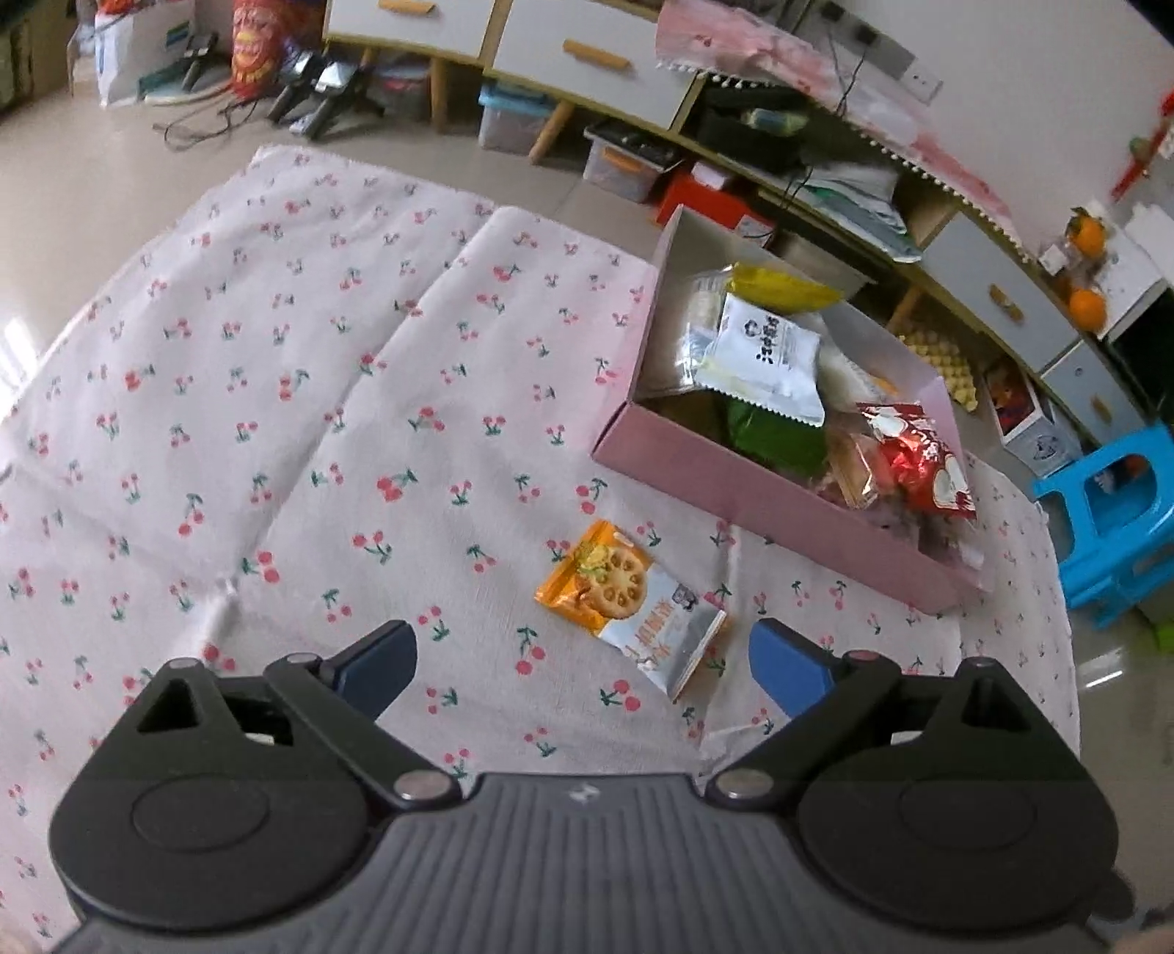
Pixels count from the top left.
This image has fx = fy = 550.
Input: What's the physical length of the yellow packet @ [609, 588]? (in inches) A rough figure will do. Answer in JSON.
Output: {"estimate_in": 3}
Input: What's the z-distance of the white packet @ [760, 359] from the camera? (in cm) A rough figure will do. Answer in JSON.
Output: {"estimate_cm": 25}
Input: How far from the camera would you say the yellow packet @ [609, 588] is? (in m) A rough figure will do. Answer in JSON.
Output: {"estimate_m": 0.22}
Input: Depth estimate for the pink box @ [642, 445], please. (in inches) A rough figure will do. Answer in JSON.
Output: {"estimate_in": 9}
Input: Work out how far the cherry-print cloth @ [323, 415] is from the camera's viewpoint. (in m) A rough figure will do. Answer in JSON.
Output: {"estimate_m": 0.23}
